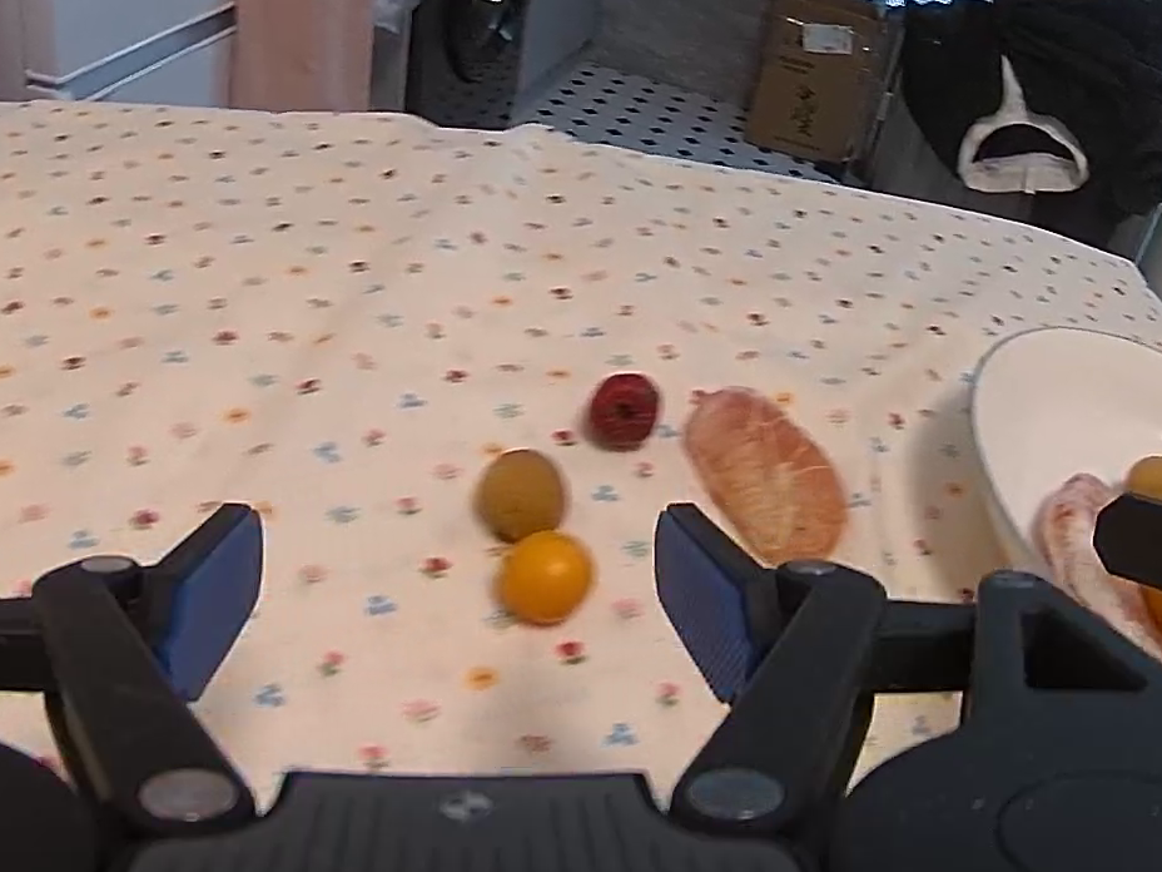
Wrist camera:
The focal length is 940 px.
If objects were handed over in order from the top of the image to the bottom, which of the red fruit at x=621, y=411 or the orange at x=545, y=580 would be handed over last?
The orange
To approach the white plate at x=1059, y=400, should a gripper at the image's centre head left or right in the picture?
Right
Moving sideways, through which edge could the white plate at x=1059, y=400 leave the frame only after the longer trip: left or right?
Left
